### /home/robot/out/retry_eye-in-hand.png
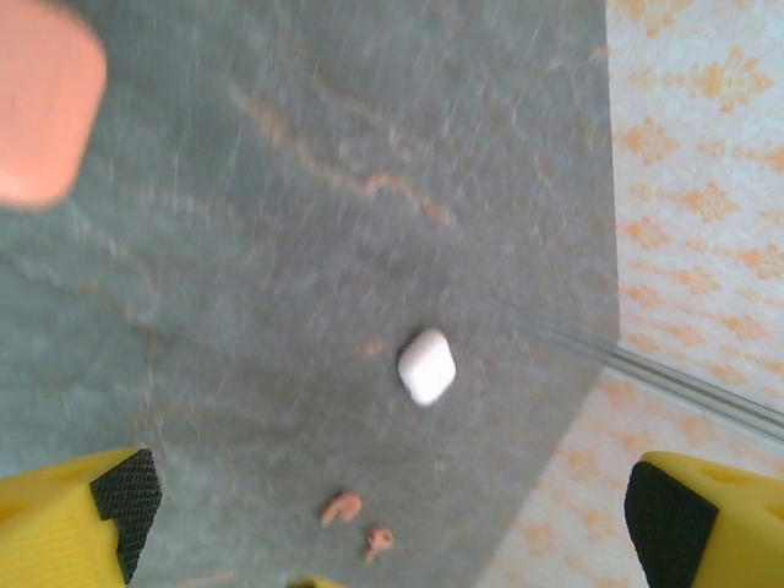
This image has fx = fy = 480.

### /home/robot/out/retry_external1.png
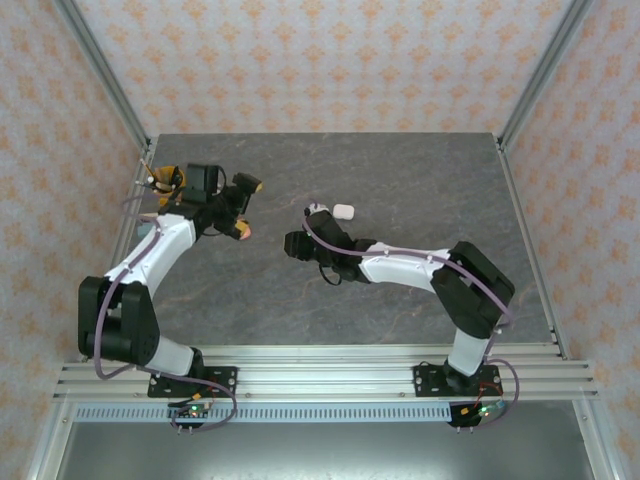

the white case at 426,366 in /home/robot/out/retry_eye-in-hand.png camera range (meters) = 0.349
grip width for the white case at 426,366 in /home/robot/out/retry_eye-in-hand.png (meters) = 0.044
